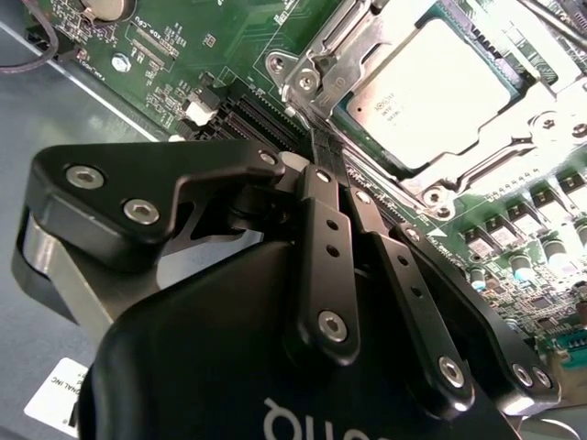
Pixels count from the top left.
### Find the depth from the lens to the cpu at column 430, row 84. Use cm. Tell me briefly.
12.2 cm or so.

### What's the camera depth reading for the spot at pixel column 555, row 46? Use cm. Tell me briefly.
Roughly 11.2 cm.

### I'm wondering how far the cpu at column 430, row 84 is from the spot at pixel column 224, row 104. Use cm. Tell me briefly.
Close to 7.5 cm.

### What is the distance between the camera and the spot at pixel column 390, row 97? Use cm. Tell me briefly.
The depth is 12.8 cm.

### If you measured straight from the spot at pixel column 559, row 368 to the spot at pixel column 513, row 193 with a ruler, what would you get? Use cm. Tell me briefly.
About 11.5 cm.

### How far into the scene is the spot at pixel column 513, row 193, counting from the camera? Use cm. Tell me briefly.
It's about 14.8 cm away.

